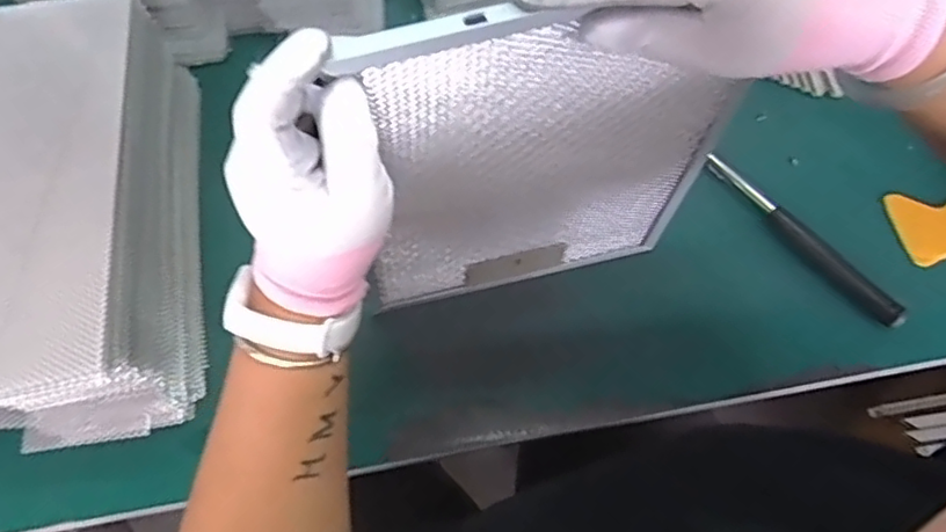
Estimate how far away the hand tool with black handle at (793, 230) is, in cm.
61.8
